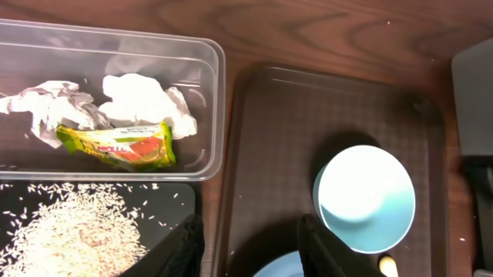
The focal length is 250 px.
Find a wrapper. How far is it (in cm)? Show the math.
Position in the image: (115, 145)
Opposite edges: (67, 148), (171, 145)
Size in the image = sqrt((171 - 67)**2 + (148 - 145)**2) = 104 px
True size ~ 11.0 cm
Distance = focal length * true size / size in the image = 250 * 11.0 / 104 = 26.4 cm
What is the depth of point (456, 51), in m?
0.399
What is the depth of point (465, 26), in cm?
41.1
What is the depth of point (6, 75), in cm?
29.4
